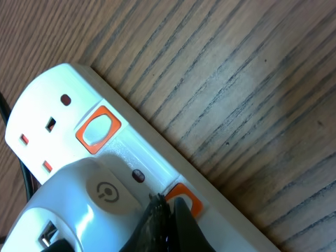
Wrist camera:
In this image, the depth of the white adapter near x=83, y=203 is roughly 0.08m.
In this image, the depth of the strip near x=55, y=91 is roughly 0.12m.
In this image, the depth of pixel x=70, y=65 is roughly 0.12m.
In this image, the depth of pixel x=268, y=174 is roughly 0.11m.
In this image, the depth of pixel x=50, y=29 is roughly 0.15m.
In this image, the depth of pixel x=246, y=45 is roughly 0.11m.
